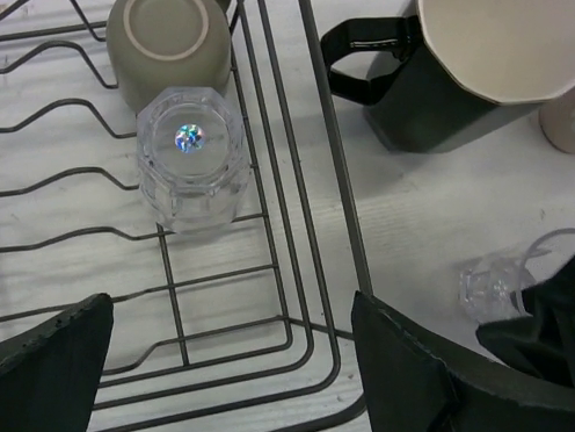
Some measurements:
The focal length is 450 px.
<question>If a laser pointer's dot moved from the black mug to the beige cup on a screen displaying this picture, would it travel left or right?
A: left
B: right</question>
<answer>A</answer>
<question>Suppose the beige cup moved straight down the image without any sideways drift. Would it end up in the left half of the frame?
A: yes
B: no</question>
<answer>A</answer>
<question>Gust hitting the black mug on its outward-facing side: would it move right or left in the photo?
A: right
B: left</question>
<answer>B</answer>
